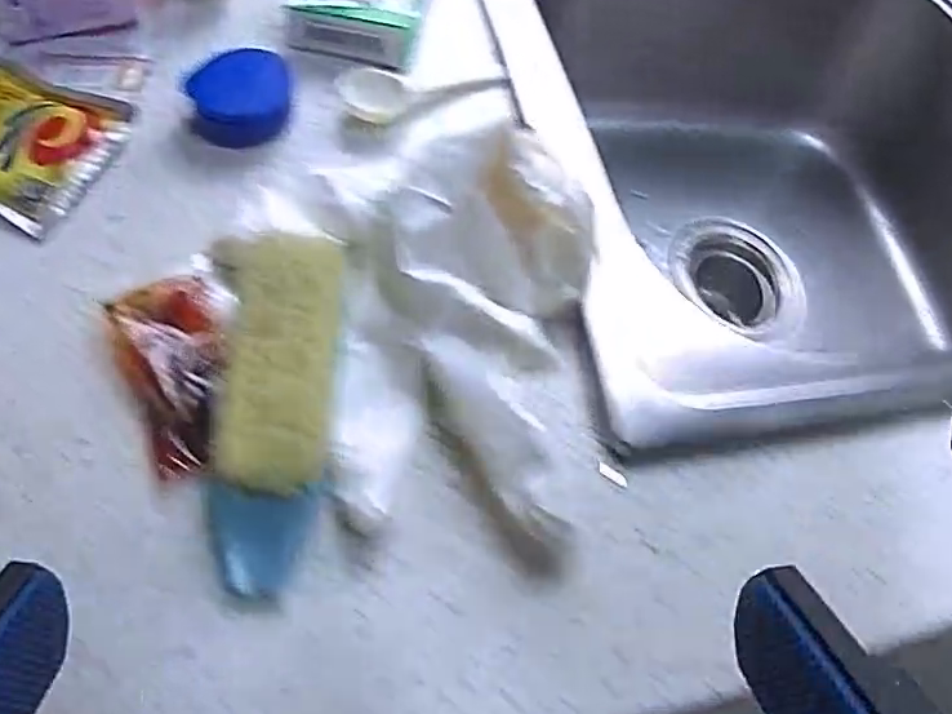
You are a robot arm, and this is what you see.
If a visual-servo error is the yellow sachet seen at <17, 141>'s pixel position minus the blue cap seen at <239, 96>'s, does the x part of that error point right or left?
Left.
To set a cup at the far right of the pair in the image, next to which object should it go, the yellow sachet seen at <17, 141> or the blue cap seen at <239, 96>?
The blue cap.
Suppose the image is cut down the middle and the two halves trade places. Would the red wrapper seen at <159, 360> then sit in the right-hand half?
Yes.
